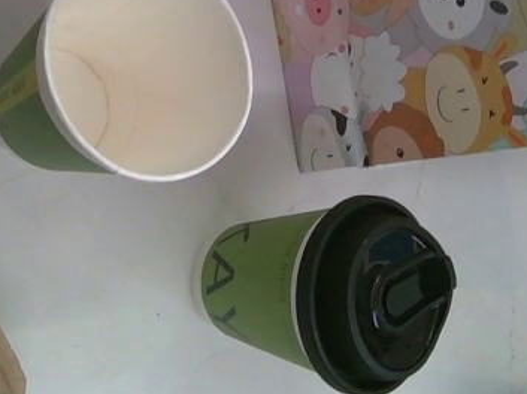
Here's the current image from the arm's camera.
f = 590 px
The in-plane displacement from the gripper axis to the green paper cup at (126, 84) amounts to 6.1 centimetres left and 4.7 centimetres down.
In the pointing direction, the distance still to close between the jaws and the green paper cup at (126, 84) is 20.9 centimetres.
